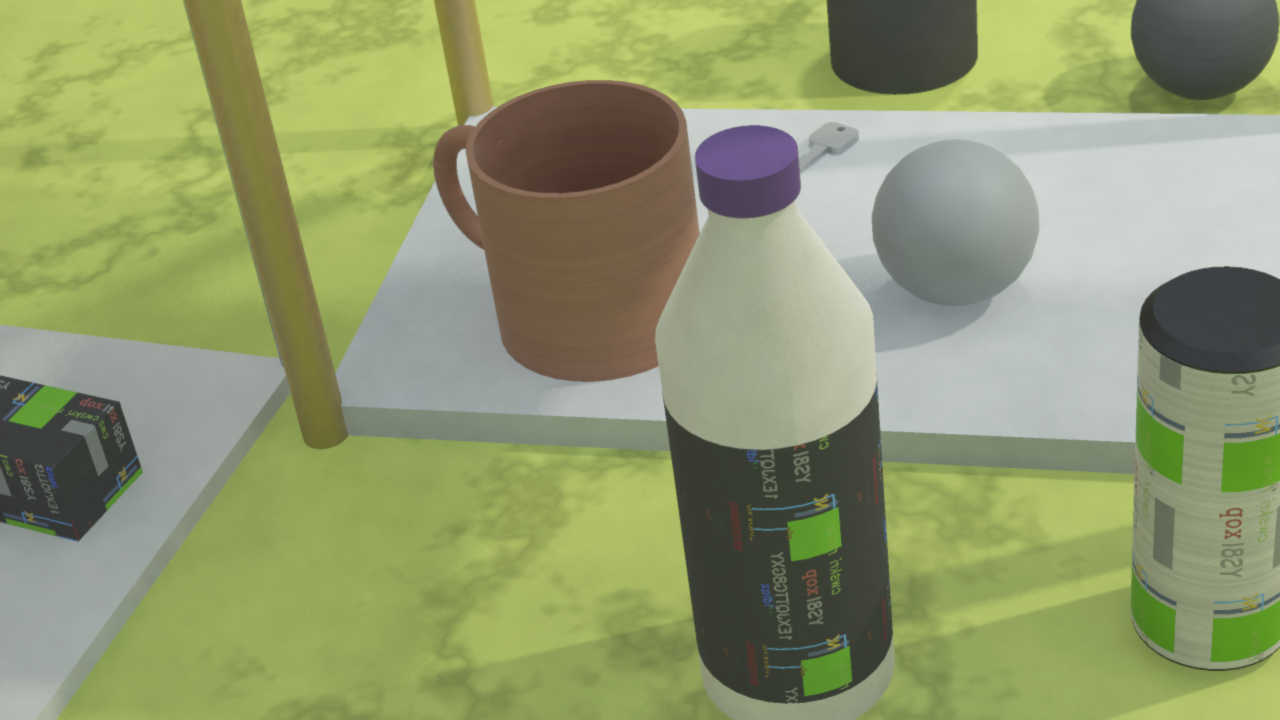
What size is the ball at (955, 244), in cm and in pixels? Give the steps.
Real size ~ 6.5 cm
Opposite edges: (955, 139), (955, 305)
Size in the image = 305 - 139 = 166 px
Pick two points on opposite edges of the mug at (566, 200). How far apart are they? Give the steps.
Real size ~ 12.3 cm
Opposite edges: (552, 85), (588, 381)
Size in the image = sqrt((588 - 552)**2 + (381 - 85)**2) = 298 px
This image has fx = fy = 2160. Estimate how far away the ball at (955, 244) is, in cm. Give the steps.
Distance = focal length * real size / size in the image = 2160 * 6.5 / 166 = 84.6 cm
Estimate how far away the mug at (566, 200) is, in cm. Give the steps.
Distance = focal length * real size / size in the image = 2160 * 12.3 / 298 = 89.2 cm
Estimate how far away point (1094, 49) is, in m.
1.058
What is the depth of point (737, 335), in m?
0.633
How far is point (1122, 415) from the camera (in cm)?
81.0
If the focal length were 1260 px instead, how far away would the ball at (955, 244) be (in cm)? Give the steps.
Distance = focal length * real size / size in the image = 1260 * 6.5 / 166 = 49.3 cm
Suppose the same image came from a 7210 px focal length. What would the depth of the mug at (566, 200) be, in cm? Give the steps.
Distance = focal length * real size / size in the image = 7210 * 12.3 / 298 = 297.6 cm
